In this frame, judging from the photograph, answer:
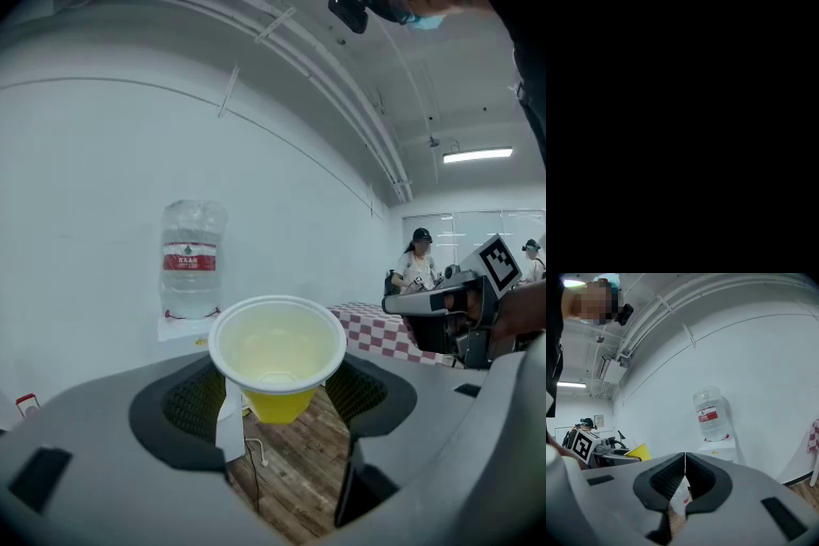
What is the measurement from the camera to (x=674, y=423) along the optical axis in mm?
1022

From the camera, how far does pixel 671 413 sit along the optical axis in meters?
1.06

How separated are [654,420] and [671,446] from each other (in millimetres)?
471

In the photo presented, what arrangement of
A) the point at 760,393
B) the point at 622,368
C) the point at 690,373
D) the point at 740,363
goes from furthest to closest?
the point at 622,368 → the point at 690,373 → the point at 740,363 → the point at 760,393

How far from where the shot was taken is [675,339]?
105.0cm

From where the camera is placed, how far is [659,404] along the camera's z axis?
117.8 centimetres

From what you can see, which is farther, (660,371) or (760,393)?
(660,371)

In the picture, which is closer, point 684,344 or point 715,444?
point 715,444

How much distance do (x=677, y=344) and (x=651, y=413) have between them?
1.16 metres

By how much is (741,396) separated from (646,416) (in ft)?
4.57

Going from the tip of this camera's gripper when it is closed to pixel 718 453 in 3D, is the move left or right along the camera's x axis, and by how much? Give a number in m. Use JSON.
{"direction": "right", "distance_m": 0.248}

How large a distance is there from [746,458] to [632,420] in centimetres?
207.3

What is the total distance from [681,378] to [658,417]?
65.1 centimetres

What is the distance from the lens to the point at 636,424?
5.058 feet

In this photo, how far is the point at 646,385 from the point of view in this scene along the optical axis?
1377 mm

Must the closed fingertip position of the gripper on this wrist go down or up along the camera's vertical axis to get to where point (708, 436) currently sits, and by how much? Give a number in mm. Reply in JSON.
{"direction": "down", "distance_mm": 161}

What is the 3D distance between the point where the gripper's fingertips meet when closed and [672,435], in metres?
0.99

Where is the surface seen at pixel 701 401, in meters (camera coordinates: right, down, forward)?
(0.150, -0.060, 0.607)

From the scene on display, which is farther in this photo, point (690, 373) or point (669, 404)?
point (669, 404)

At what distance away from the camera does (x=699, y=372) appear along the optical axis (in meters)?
0.85

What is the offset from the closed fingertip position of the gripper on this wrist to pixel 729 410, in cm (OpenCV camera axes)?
(43.2, -4.8, 57.2)

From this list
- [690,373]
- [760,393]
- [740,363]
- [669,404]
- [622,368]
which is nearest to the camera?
[760,393]

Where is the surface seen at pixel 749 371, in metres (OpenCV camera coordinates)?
(0.612, -0.352, 0.568)

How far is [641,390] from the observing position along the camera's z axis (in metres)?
1.47

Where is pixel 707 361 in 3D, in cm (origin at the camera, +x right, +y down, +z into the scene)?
(27.6, -53.3, 79.5)

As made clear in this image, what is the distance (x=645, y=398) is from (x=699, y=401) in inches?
43.77

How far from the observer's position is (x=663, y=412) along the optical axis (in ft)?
3.73
